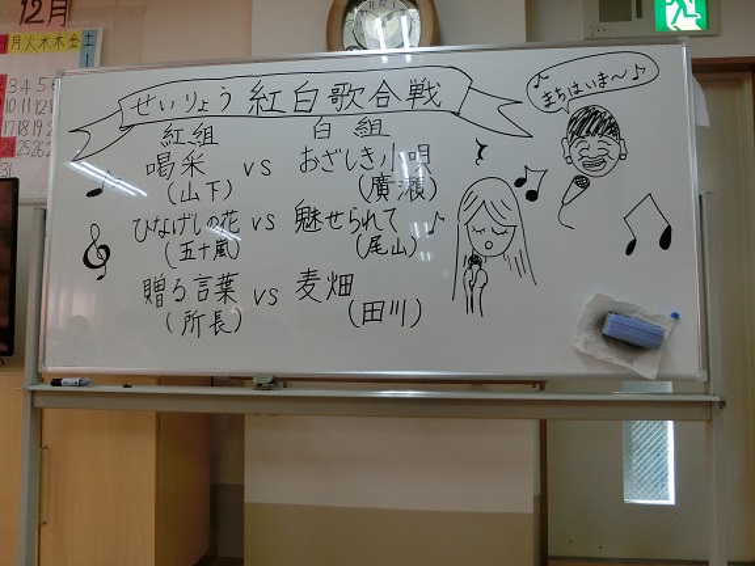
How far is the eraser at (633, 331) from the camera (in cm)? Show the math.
Opposite edges: (604, 321), (663, 341)
Actual span ≈ 15.8 cm
Span in the image = √((663 - 604)² + (341 - 321)²) = 62 px
Focal length ≈ 550 px
Distance = focal length · actual span / span in the image = 550 · 15.8 / 62 = 140.2 cm
